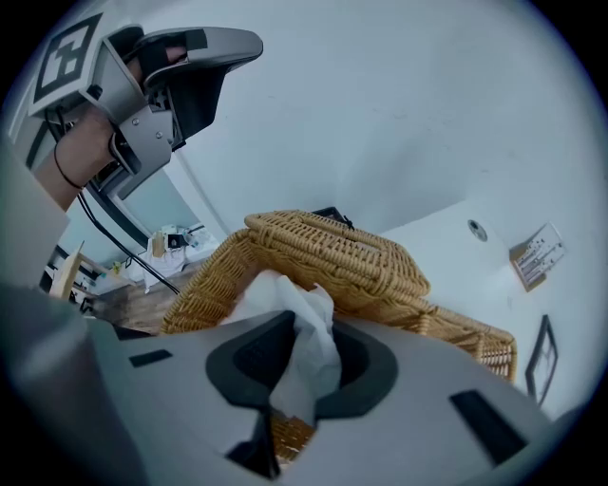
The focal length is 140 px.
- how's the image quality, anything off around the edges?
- it's a fisheye view that's a bit soft, with the corners fading to black.
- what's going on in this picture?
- a gripper is holding some crumpled white material by an open wicker basket, while a hand in another gripper device is raised at the upper left.
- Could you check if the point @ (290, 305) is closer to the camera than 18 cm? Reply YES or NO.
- YES
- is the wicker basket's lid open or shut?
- it's open
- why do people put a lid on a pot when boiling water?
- it traps the heat so the water boils faster.
